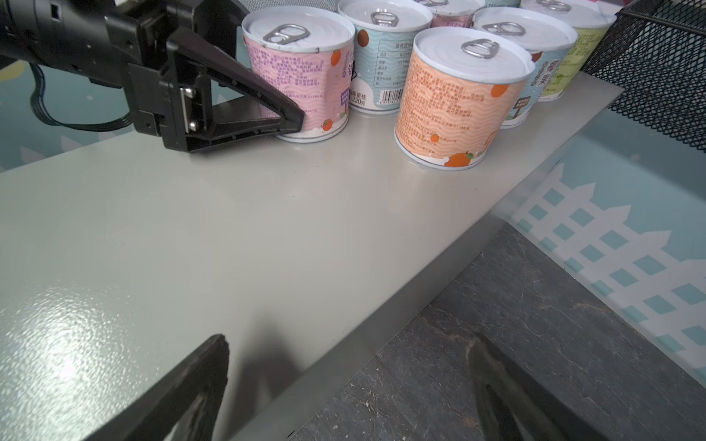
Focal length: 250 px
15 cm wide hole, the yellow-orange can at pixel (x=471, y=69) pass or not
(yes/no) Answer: Yes.
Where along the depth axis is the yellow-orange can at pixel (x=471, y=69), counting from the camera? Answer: 14.6 cm.
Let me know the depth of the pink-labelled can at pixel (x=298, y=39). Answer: 15.4 cm.
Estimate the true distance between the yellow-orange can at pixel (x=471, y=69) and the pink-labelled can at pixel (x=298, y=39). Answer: 10.7 cm.
